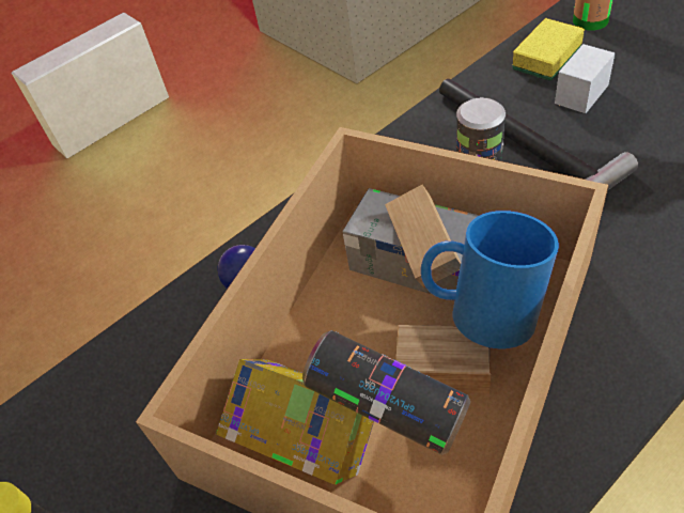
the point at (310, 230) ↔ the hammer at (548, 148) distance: 32.9cm.
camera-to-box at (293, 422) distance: 61.9cm.
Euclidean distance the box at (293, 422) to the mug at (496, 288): 21.6cm.
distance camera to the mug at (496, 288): 61.2cm.
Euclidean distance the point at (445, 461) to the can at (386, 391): 14.2cm.
